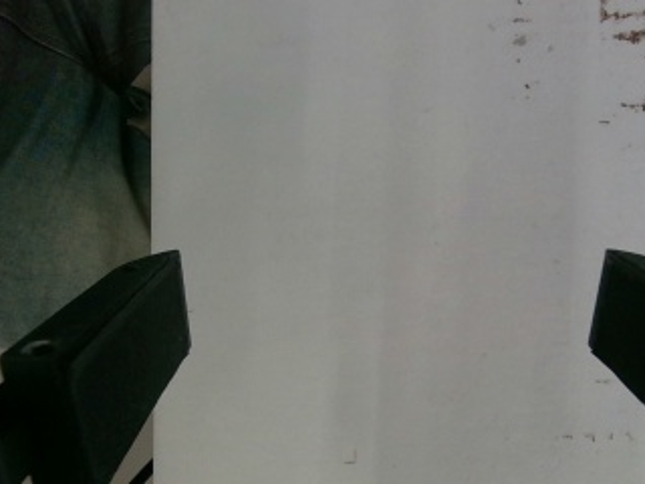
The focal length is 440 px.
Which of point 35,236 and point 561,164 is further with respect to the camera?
point 35,236

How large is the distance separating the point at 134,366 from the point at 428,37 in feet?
0.663

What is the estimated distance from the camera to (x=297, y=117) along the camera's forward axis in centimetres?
22.0

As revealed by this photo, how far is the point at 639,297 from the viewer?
0.080 meters

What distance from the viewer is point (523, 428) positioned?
0.688ft

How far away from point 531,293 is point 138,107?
378 mm

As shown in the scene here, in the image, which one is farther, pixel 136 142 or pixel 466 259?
pixel 136 142

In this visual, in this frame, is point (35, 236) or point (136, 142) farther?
point (136, 142)

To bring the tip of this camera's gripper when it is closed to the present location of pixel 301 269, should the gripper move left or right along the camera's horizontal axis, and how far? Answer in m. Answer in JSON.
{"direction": "left", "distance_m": 0.026}

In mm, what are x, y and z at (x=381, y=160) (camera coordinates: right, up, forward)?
(30, 40, 216)

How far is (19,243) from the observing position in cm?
33.1

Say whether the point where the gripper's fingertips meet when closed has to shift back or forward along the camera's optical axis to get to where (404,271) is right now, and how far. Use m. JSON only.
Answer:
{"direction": "forward", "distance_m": 0.103}

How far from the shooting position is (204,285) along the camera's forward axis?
0.225 m

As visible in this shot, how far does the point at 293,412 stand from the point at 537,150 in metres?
0.178

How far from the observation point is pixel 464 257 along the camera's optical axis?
21.2 centimetres

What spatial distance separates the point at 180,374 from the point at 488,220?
0.565ft

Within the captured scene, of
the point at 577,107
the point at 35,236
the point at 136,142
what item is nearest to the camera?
the point at 577,107

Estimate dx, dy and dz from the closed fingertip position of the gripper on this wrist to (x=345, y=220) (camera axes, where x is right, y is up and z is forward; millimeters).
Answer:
(-4, 17, 106)

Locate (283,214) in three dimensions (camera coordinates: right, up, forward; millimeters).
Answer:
(-19, 14, 221)

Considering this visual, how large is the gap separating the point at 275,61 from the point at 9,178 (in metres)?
0.240

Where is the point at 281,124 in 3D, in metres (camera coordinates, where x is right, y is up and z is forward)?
(-0.020, 0.059, 0.221)

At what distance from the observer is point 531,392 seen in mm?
209

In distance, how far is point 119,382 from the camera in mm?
72

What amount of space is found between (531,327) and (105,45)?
0.426m

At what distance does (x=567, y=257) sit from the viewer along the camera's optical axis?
0.681ft

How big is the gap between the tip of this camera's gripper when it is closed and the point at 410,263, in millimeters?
107

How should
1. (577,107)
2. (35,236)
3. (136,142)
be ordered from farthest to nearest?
(136,142) → (35,236) → (577,107)
